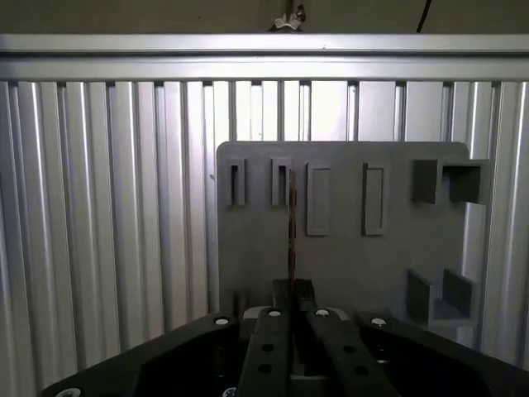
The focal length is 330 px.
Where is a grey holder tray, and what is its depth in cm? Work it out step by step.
Pixel: (381, 207)
Edge pixels: (218, 231), (462, 235)
Apparent size = √((462 − 218)² + (235 − 231)²) = 244 px
True size ≈ 20.5 cm
Depth = focal length × true size ÷ apparent size = 330 × 20.5 ÷ 244 = 27.7 cm
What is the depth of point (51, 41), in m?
0.26
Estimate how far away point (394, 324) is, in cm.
11.1
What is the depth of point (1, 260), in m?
0.28
